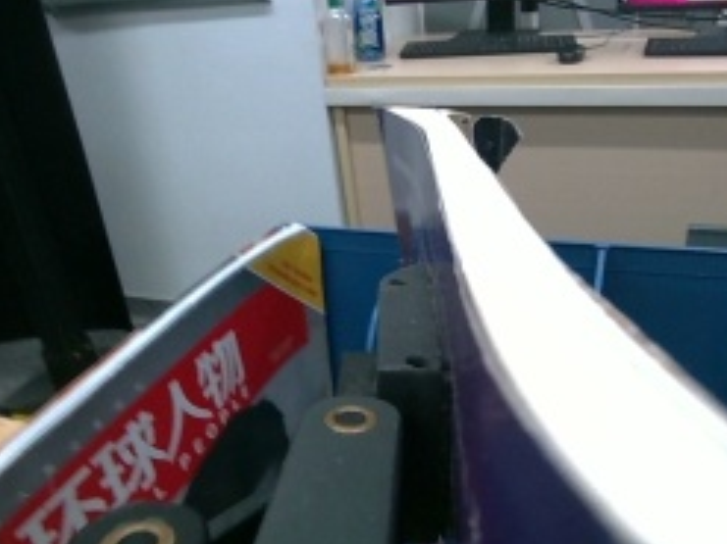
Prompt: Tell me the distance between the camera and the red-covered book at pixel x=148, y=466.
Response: 25 centimetres

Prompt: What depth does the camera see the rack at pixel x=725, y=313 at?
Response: 28 centimetres

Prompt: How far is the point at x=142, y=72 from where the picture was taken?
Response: 163 centimetres

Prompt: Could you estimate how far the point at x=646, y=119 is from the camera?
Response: 126 centimetres

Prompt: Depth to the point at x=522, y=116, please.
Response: 135 centimetres

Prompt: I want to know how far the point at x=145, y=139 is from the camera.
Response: 173 centimetres

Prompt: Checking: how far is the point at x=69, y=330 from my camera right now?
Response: 172 centimetres

